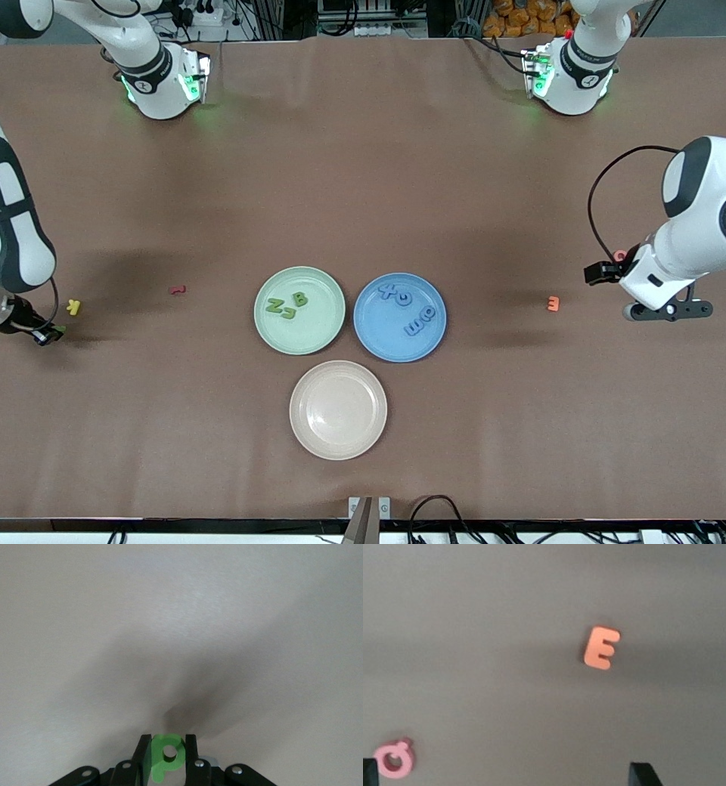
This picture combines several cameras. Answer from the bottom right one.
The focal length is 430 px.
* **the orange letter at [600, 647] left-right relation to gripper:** right
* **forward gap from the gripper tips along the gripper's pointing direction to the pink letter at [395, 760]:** 199mm
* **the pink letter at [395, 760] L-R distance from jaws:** 108mm left
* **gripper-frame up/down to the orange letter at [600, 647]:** 28mm up
